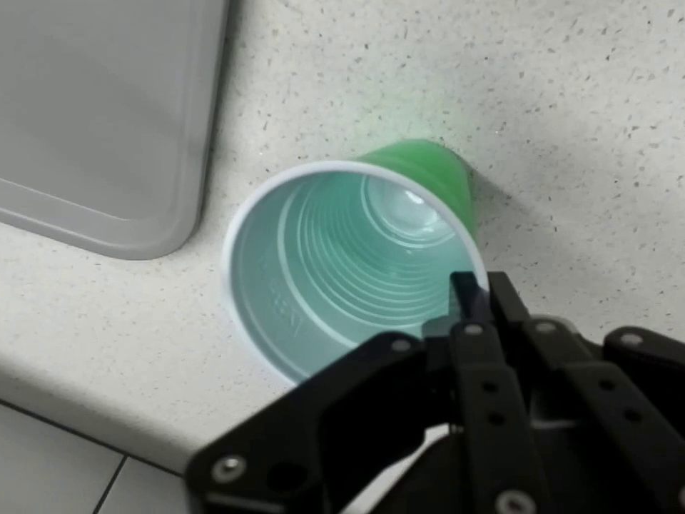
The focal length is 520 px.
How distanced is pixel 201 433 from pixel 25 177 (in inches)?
10.74

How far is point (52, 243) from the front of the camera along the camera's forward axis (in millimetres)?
362

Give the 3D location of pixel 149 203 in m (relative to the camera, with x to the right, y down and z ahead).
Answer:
(-0.114, -0.032, 0.321)

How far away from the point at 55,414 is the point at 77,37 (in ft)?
1.257

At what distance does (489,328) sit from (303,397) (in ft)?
0.161

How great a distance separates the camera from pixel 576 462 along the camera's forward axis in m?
0.085

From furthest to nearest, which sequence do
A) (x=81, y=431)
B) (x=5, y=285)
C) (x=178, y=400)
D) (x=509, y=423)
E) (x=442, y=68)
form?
(x=81, y=431), (x=178, y=400), (x=5, y=285), (x=442, y=68), (x=509, y=423)

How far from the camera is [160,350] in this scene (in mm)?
419

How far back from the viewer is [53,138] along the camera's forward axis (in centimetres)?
30.3

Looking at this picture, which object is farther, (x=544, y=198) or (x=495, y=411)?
(x=544, y=198)

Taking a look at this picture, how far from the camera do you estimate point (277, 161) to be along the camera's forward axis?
0.286 m

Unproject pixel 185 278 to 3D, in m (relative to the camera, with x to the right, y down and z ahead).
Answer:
(-0.105, 0.015, 0.360)

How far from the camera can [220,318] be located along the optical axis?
38.2cm

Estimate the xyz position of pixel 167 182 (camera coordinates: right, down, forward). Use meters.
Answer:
(-0.100, -0.043, 0.308)

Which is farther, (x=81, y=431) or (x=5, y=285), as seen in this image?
(x=81, y=431)

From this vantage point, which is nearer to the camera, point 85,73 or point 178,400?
point 85,73

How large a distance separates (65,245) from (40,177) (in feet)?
0.180

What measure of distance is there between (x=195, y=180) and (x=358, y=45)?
11.2cm

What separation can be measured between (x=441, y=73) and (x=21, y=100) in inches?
8.73

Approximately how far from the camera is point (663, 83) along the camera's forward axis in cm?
21.9

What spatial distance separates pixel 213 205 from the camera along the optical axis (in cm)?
31.5

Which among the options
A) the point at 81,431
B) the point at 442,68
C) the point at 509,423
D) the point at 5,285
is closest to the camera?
the point at 509,423

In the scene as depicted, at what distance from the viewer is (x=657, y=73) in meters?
0.217
